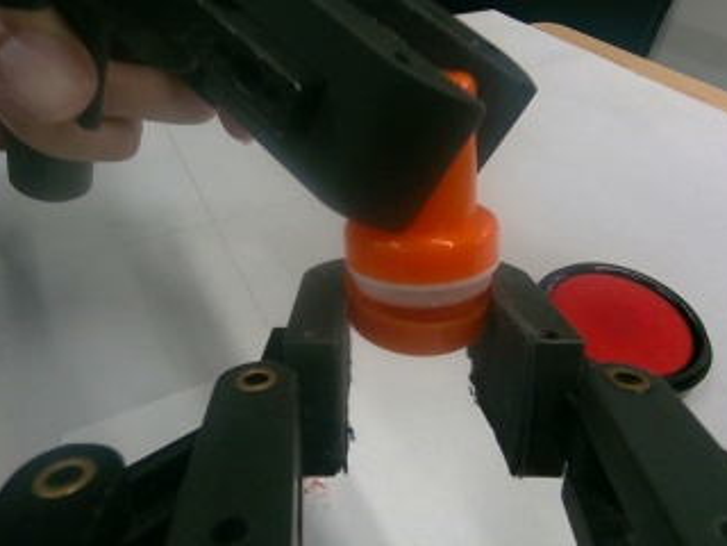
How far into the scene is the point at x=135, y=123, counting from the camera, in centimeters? 14.0 centimeters
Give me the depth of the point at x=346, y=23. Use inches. 2.5 inches
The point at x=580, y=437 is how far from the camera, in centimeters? 7.0 centimeters
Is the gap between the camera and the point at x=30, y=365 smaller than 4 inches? nope
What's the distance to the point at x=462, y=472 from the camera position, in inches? 6.4 inches
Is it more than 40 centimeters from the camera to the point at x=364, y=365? nope
